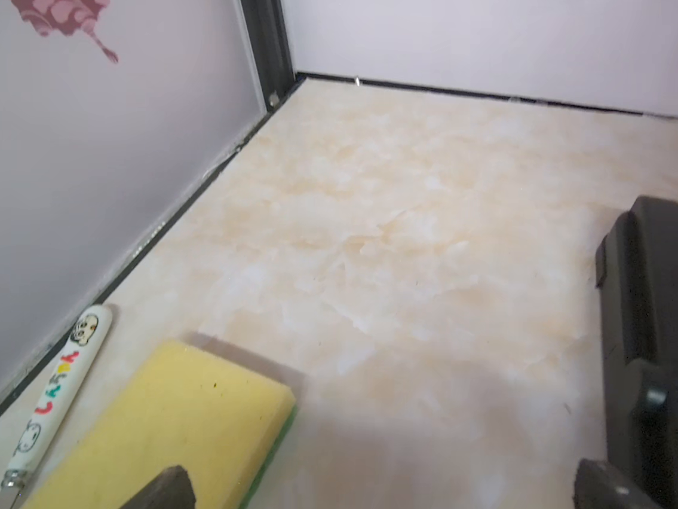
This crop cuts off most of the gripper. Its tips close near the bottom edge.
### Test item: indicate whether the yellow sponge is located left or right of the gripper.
left

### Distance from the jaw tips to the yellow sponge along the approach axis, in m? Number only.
0.063

